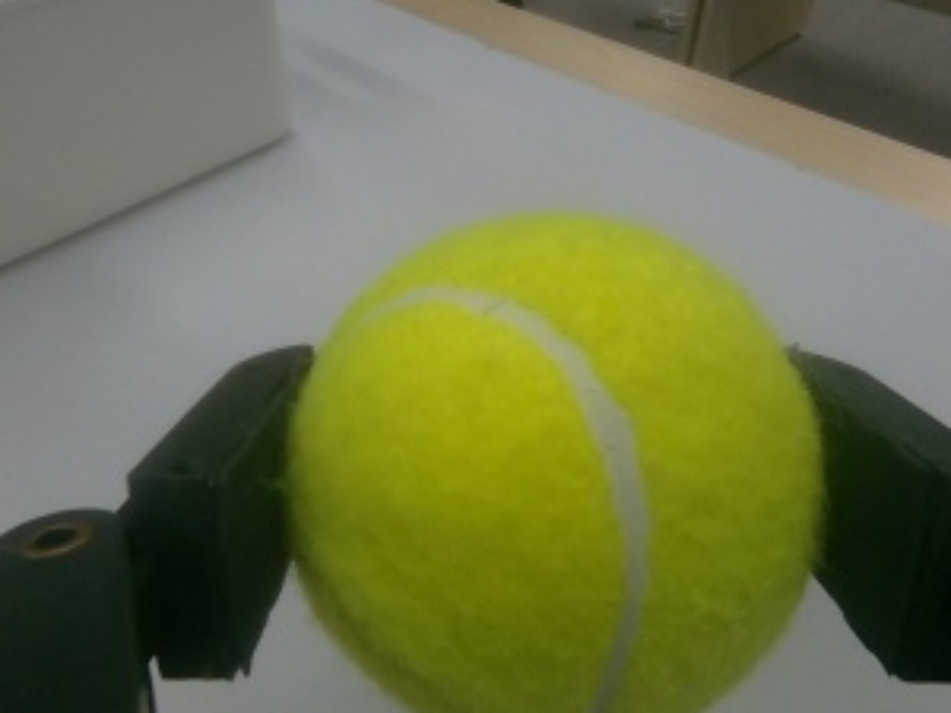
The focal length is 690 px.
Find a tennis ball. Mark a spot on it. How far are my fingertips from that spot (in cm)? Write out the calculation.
Where the fingertips would meet: pixel (531, 382), depth ≈ 11.2 cm
Tennis ball: pixel (556, 476), depth ≈ 6.6 cm
Ahead = object depth - fingertip depth = 6.6 - 11.2 = -4.6 cm
Right of the fingertips ≈ -0.1 cm
Down from the fingertips ≈ 0.6 cm
Distance = sqrt(ahead^2 + right^2 + down^2) = sqrt((-4.6)^2 + (-0.1)^2 + 0.6^2) = 4.6 cm
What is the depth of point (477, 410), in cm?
6.8
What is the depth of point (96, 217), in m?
0.292
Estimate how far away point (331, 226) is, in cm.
29.6
